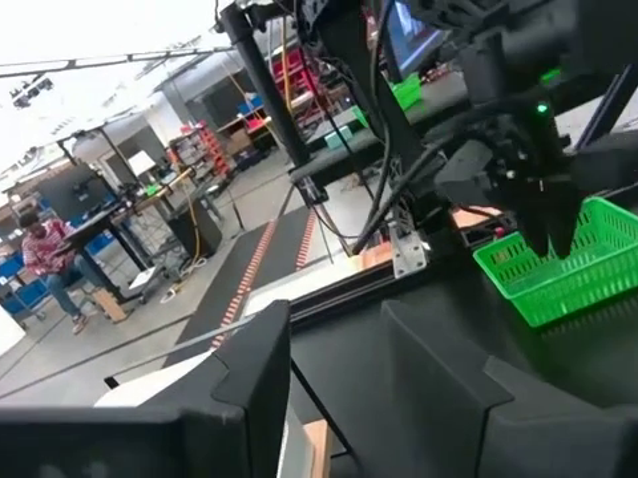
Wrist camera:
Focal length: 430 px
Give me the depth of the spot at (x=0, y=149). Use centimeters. 415.8 centimeters.
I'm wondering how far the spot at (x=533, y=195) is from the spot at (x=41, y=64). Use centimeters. 476.7 centimeters.
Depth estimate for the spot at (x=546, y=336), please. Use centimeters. 44.2 centimeters.
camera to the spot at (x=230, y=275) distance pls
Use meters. 3.374 meters.
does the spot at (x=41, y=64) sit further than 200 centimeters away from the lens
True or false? True.
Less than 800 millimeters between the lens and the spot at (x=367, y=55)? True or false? True.
